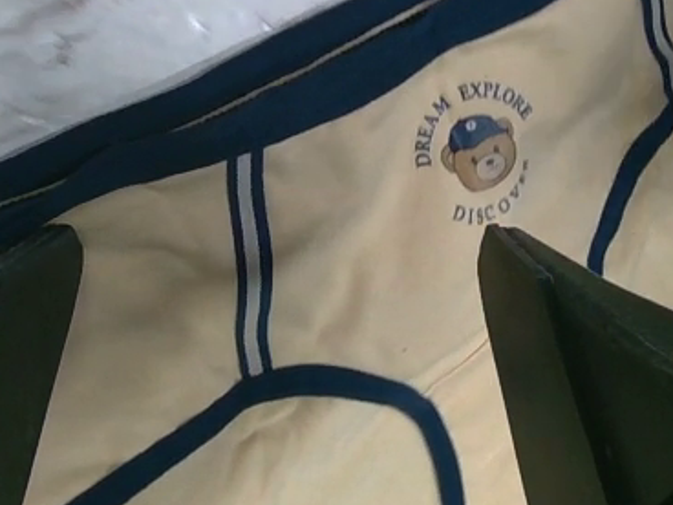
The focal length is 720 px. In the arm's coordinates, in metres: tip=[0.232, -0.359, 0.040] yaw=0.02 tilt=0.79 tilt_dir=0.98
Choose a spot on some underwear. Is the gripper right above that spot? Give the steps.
Underwear: at (278, 410)
Going straight down, the gripper lands at: (227, 211)
Gap right in the image ≈ 0.014 m
Gap up in the image ≈ -0.059 m
Image right, in the arm's axes = (cos(yaw), sin(yaw)) = (cos(0.02), sin(0.02)) = (1.000, 0.020)
Image up, in the arm's axes = (-sin(yaw), cos(yaw)) = (-0.020, 1.000)
Move = gap right * image right + gap up * image up = 0.014 * (1.000, 0.020) + (-0.059) * (-0.020, 1.000) = (0.015, -0.059) m
Goal = tip + move = (0.232, -0.359) + (0.015, -0.059) = (0.247, -0.418) m
Length of the move = sqrt(0.015^2 + (-0.059)^2) = 0.061 m
Lined up (within 0.02 m)? 0.061 >= 0.02, so no
